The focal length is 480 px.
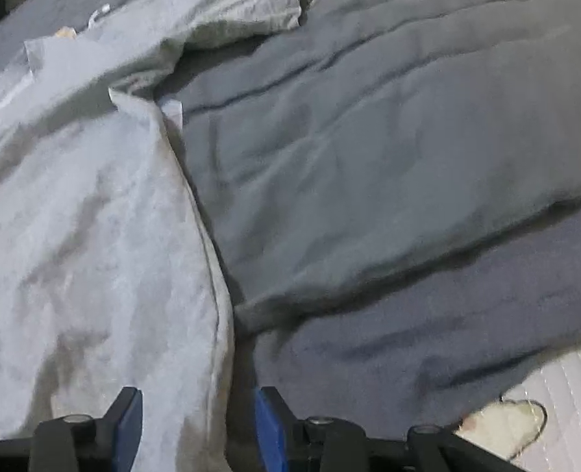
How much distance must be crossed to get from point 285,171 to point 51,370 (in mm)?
151

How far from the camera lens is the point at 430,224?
0.647ft

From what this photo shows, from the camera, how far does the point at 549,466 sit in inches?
5.80

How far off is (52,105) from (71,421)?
0.34 meters

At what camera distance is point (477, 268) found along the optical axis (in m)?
0.19

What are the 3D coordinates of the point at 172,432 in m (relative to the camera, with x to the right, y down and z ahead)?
(-0.043, 0.073, 0.166)

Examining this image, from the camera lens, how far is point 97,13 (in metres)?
0.58

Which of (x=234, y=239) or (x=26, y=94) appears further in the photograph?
(x=26, y=94)

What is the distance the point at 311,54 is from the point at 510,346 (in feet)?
0.72

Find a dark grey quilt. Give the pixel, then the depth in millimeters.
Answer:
(433, 122), 230 millimeters

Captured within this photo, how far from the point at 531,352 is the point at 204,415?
130 millimetres

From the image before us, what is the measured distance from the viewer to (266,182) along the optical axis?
24.4cm

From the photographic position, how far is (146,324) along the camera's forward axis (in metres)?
0.20

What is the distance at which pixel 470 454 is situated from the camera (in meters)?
0.08

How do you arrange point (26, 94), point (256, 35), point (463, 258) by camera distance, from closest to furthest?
point (463, 258)
point (256, 35)
point (26, 94)

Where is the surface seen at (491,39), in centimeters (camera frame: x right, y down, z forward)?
(12.5, -11.9, 25.9)

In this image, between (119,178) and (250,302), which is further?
(119,178)

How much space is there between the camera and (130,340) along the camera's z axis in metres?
0.20
